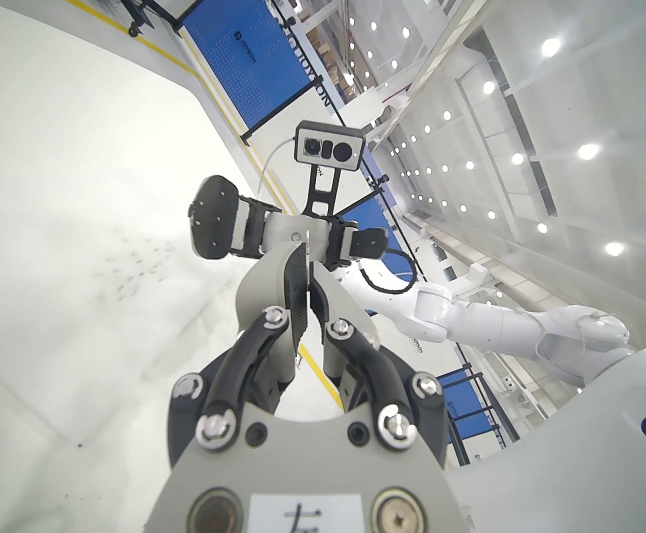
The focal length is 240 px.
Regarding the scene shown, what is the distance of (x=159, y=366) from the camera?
234 mm

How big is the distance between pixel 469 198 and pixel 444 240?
110.9 centimetres

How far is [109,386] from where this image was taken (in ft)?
0.615

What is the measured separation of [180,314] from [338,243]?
0.686 ft

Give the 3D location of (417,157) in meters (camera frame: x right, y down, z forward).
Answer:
(2.447, -2.823, 6.314)

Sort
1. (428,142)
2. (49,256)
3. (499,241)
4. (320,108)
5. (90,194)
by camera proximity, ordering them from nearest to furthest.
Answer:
(49,256)
(90,194)
(320,108)
(499,241)
(428,142)

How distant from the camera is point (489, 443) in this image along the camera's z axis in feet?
10.228

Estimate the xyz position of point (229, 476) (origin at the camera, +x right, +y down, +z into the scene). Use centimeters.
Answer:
(-2.1, 4.7, 5.1)

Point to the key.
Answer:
(308, 254)

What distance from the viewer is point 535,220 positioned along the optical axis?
166.14 inches

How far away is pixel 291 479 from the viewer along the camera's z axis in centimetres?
5.1

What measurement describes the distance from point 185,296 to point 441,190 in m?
7.078

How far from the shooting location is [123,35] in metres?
1.668

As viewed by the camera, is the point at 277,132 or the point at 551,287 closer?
the point at 277,132

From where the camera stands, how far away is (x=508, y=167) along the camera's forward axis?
4.198m

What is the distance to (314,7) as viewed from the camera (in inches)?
169.35

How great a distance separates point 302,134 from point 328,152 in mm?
29

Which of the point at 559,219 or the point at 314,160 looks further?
the point at 559,219
